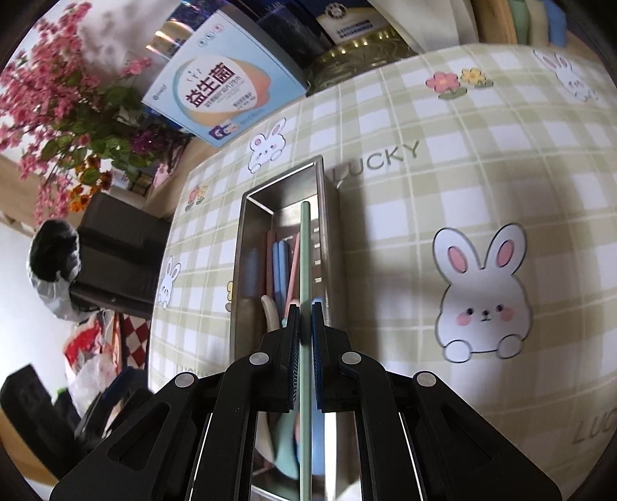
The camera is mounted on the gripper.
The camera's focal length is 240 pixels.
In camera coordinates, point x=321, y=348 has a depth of 8.3 cm.
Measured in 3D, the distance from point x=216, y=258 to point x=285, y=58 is 37.7 cm.
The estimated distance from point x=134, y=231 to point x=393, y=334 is 69.5 cm.
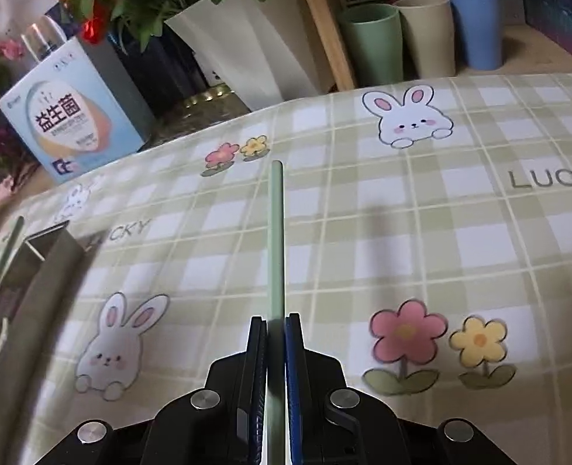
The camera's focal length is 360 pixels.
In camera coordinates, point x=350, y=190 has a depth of 27.1 cm.
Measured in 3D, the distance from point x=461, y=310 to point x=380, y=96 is 24.1 cm.
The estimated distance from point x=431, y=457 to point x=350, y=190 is 22.5 cm.
